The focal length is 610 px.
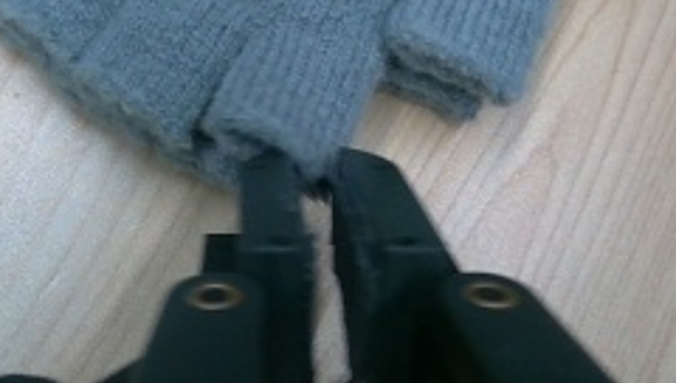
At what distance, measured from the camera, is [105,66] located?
3.90 inches

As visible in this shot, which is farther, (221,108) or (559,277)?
(559,277)

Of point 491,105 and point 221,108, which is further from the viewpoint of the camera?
point 491,105

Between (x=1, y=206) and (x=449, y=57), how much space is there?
0.286 feet

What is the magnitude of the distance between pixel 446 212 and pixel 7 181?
0.282ft

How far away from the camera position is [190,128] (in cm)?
9.9

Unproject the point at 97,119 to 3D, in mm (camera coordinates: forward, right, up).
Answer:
(117, -48, 14)

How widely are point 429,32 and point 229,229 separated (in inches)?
2.02

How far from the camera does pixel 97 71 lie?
9.9 centimetres

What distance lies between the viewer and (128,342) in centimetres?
10.7

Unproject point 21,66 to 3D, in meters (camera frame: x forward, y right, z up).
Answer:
(0.118, -0.064, 0.025)

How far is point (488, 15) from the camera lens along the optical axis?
0.376 ft

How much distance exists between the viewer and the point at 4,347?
102 millimetres

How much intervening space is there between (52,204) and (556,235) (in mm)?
100

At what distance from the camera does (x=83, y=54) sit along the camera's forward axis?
99mm

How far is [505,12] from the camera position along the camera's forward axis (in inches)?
4.49

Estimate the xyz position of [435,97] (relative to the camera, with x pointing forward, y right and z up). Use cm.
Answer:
(12.7, 1.9, 1.9)

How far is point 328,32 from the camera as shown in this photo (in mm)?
107

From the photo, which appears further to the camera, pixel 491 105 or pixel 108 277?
pixel 491 105

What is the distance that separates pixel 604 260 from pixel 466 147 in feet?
0.117

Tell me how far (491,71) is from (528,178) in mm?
29
